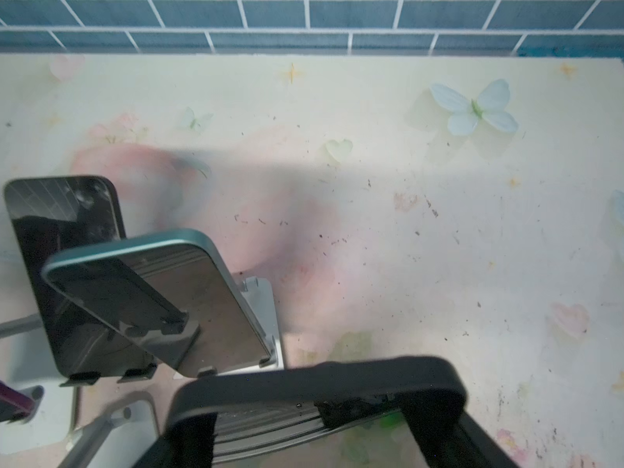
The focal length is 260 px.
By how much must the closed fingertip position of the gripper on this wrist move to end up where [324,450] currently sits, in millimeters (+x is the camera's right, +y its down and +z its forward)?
(10, 125, 135)

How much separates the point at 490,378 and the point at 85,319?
349 mm

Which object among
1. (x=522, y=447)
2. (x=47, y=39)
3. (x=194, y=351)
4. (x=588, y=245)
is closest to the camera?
(x=194, y=351)

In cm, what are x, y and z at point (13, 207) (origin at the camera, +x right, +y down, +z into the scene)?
(-20.3, -1.7, 18.4)

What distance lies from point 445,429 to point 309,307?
20.6 cm

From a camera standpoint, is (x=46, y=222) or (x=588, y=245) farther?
(x=588, y=245)

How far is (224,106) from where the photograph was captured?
0.369 metres

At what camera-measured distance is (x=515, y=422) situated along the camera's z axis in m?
0.228

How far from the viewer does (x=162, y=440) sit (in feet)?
0.218

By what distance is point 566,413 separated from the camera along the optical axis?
9.04 inches

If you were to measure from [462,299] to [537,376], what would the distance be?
0.090 meters

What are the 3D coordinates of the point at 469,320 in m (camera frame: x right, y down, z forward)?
(0.158, 0.081, 0.259)

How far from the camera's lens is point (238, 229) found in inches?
12.00

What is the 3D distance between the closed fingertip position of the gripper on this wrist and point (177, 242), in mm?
78

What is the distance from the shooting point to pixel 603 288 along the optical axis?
0.266m

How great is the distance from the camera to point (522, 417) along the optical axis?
0.230 meters

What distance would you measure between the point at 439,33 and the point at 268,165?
1.038 feet

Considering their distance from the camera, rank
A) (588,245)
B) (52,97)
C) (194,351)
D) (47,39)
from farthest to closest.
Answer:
(47,39) → (52,97) → (588,245) → (194,351)

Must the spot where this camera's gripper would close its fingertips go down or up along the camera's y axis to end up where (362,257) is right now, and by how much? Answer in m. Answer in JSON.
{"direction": "up", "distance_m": 0.030}

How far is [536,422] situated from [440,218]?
0.198m

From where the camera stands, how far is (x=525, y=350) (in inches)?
9.78

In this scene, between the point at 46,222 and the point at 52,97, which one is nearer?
the point at 46,222

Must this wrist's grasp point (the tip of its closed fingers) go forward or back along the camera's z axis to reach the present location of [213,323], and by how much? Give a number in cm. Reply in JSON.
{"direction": "forward", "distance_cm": 6.7}

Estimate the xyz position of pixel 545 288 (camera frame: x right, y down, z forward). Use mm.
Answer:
(243, 53, 268)

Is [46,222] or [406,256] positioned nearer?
[46,222]

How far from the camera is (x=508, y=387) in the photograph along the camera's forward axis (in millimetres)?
238

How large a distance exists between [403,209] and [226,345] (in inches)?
9.04
